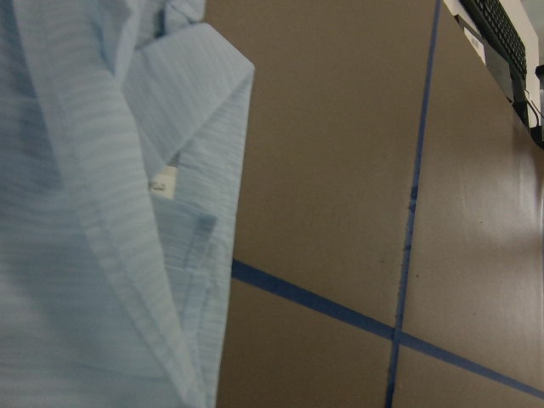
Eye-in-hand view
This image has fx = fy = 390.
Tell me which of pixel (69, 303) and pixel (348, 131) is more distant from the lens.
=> pixel (348, 131)
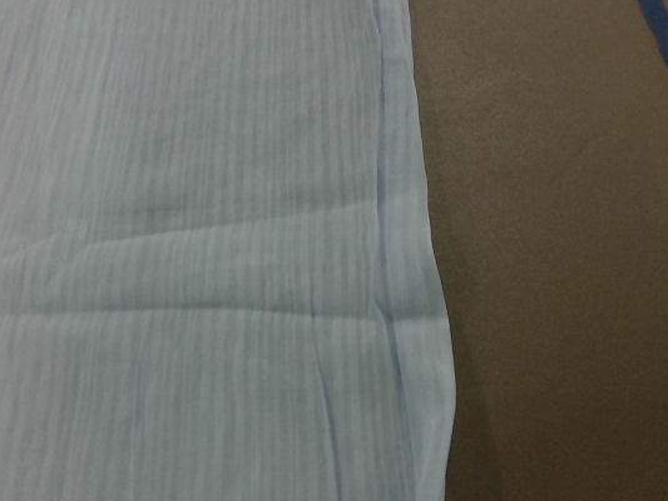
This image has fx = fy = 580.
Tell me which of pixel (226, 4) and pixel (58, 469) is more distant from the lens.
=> pixel (226, 4)
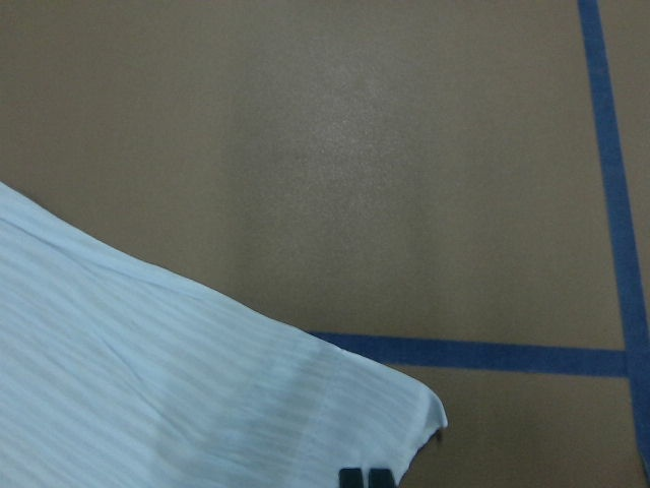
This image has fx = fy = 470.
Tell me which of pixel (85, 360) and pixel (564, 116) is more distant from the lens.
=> pixel (564, 116)
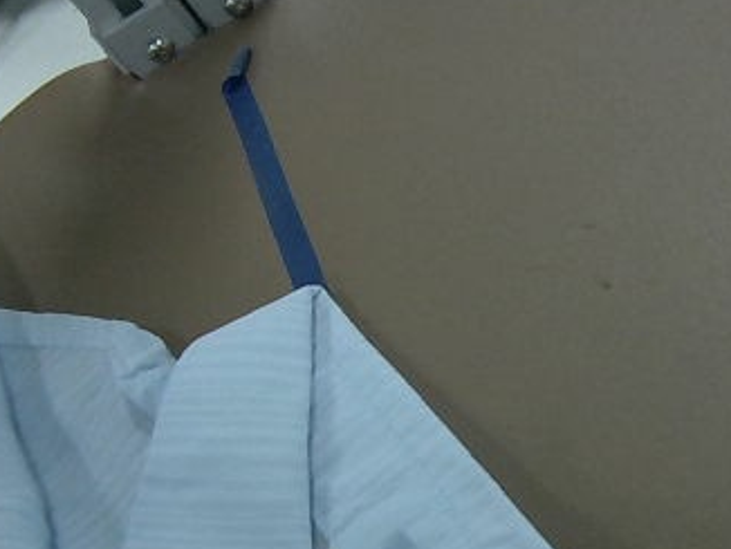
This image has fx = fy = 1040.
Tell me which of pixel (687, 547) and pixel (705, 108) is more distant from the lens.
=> pixel (705, 108)
